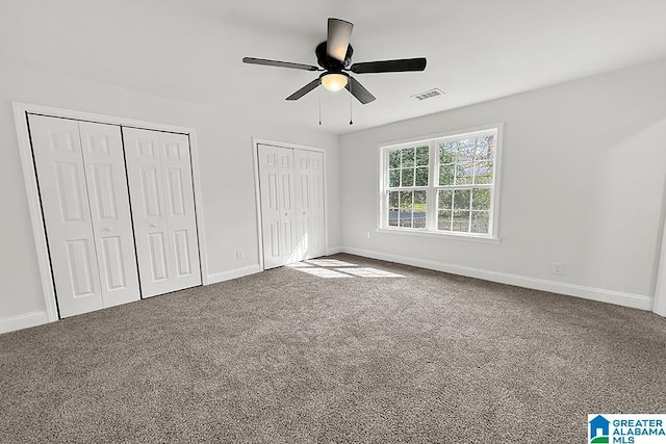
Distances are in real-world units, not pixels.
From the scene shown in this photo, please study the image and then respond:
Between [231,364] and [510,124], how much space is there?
3.99m

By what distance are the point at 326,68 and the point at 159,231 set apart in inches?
109

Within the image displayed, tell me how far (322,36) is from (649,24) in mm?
2414

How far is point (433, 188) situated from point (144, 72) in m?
3.87

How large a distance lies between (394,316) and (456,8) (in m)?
2.53

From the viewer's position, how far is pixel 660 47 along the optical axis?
2.27m

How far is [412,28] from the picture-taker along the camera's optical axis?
1.97 meters

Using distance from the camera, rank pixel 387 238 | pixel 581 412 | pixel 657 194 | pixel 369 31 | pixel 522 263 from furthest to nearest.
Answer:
pixel 387 238
pixel 522 263
pixel 657 194
pixel 369 31
pixel 581 412

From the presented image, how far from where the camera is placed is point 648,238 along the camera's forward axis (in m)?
2.64

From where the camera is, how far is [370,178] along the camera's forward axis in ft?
16.1

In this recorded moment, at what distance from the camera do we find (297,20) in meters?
1.87

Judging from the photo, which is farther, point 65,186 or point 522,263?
point 522,263

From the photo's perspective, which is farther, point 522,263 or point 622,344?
point 522,263

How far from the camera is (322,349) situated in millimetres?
2113

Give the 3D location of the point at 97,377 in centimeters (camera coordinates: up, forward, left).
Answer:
(-107, 183, 162)

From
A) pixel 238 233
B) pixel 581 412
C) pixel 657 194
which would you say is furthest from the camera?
pixel 238 233

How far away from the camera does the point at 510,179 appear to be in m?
3.40

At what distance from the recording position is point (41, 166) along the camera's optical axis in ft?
8.44

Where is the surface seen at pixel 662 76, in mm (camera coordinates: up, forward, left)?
(1352, 2473, -3056)

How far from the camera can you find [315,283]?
369 cm

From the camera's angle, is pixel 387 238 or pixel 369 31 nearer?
pixel 369 31

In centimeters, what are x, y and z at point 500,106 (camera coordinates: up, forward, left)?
(148, 341, -214)

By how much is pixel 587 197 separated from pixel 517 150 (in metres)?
0.88
